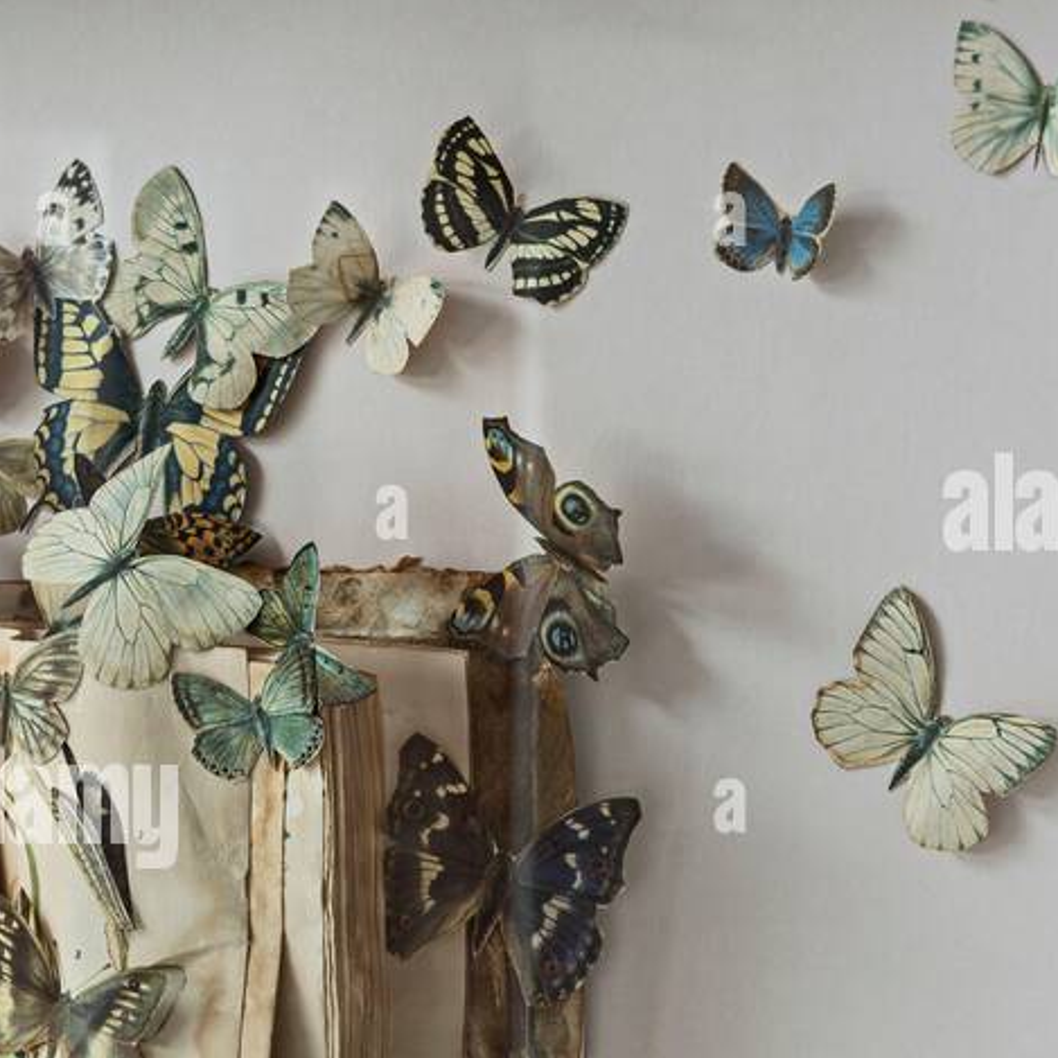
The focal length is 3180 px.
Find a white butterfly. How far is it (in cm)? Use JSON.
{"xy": [923, 732], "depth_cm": 74.0}
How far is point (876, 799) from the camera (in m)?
0.744
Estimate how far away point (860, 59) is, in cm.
73.5
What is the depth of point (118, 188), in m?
0.770
